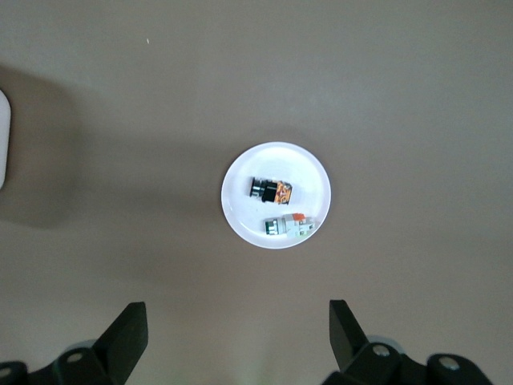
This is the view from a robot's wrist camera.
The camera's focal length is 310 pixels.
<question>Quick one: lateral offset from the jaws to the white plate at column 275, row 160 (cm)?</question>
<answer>Right: 4.3cm.</answer>
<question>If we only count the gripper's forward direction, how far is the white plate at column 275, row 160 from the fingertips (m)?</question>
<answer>Around 0.367m.</answer>
